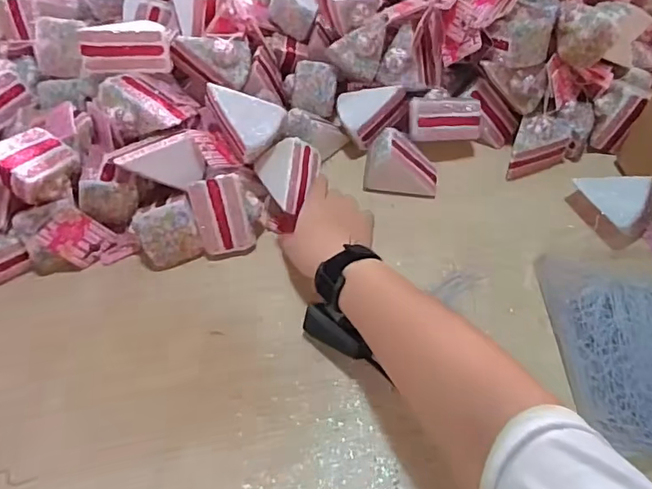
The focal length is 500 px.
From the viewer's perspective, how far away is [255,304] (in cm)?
53.2

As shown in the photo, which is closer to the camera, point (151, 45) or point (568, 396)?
point (568, 396)

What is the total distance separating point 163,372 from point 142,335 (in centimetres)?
4.6

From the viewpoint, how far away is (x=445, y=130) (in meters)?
0.614

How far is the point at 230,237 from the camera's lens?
545 mm

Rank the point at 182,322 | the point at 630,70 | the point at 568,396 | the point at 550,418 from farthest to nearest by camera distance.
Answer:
the point at 630,70 > the point at 182,322 > the point at 568,396 > the point at 550,418

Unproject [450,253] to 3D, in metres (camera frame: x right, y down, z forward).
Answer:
(0.143, 0.009, 0.558)

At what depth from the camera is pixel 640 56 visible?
2.120ft

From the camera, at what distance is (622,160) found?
2.005 feet

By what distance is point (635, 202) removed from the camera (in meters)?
0.516

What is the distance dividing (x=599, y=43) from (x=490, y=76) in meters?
0.135

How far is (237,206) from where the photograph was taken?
52.6 centimetres

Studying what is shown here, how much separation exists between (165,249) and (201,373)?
13.0cm

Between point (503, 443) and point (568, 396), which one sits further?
point (568, 396)

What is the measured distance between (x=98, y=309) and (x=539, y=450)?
16.83 inches

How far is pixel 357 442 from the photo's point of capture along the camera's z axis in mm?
454

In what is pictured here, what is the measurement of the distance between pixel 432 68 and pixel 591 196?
0.823 feet

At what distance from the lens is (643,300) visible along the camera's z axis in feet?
1.623

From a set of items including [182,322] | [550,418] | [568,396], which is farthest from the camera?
[182,322]

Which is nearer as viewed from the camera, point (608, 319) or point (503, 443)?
point (503, 443)

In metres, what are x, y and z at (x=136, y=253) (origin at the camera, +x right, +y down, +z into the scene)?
(-0.198, 0.005, 0.571)

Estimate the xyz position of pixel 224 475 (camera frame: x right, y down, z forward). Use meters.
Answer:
(-0.078, 0.183, 0.446)
